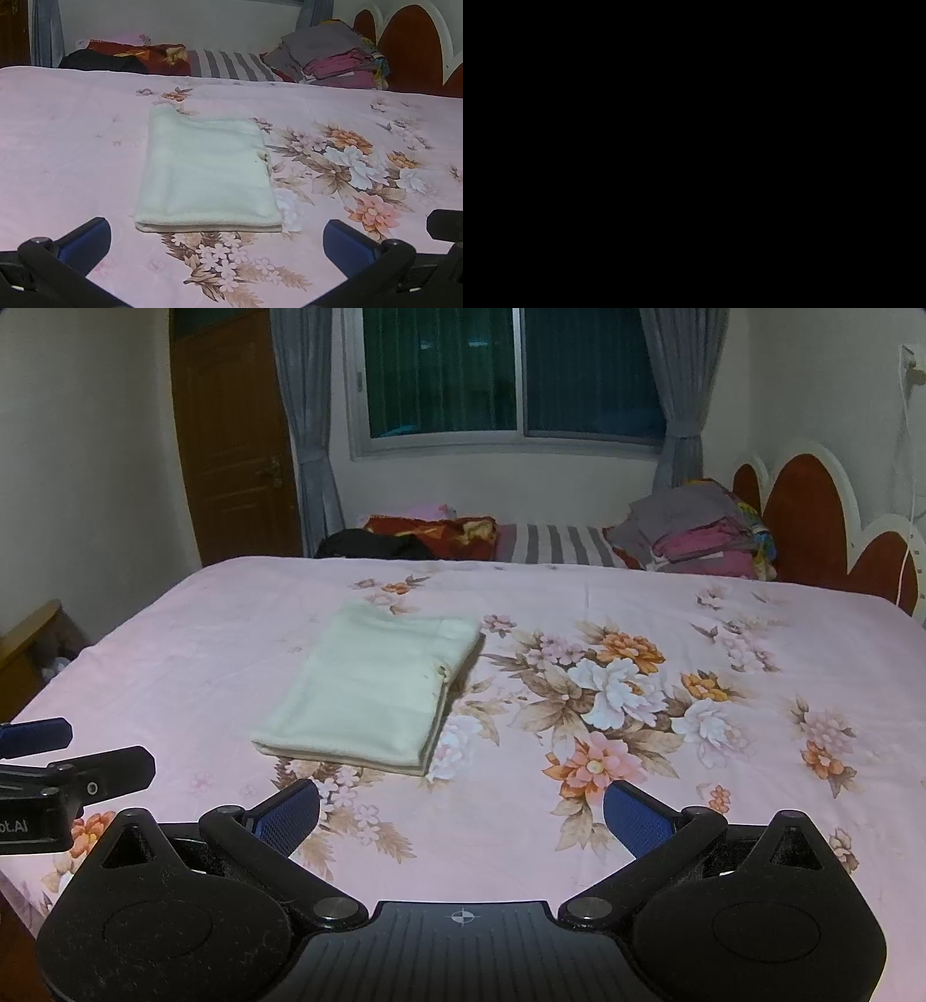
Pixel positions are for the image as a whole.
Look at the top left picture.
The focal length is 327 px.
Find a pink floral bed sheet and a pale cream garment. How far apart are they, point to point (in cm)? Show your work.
Pink floral bed sheet: at (7, 144), depth ≈ 46.7 cm
Pale cream garment: at (206, 173), depth ≈ 41.4 cm
Difference in the image plane ≈ 34.5 cm
Depth difference = 46.7 - 41.4 = 5.3 cm
Total distance = sqrt(difference in the image plane^2 + depth difference^2) = sqrt(34.5^2 + 5.3^2) = 34.9 cm
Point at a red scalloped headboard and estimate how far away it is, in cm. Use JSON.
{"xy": [420, 43], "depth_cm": 156.6}
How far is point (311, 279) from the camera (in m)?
0.308
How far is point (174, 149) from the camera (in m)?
0.441
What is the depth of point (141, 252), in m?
0.330
